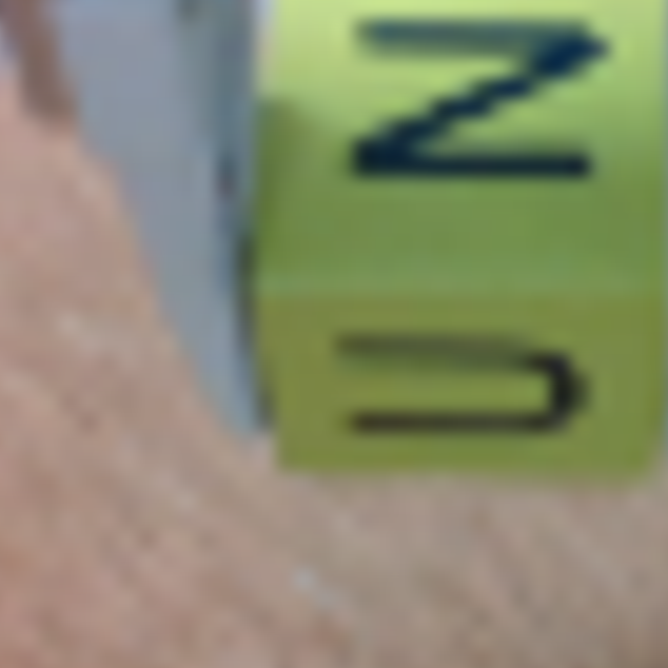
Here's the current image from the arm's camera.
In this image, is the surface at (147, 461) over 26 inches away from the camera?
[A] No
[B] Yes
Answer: A
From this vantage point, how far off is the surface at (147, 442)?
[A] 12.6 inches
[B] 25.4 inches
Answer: A
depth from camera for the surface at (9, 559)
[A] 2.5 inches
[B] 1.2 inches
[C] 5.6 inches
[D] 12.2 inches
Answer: D
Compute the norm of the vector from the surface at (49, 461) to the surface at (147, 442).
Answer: 0.6 inches
